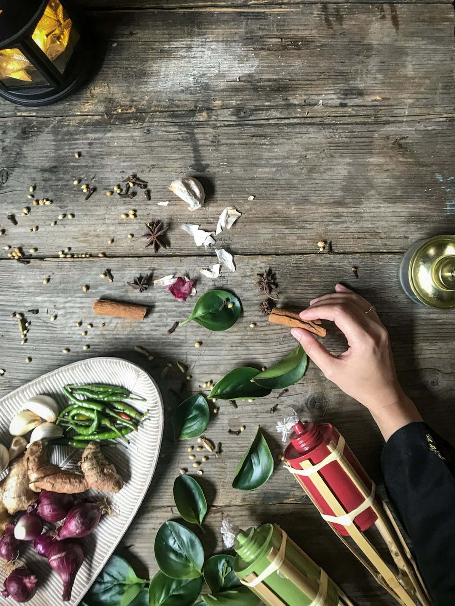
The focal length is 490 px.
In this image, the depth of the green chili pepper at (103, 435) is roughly four hundred eighty-six millimetres.
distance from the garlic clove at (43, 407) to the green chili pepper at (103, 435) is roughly sixty-five millimetres
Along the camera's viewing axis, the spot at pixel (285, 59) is five hundred three millimetres out.
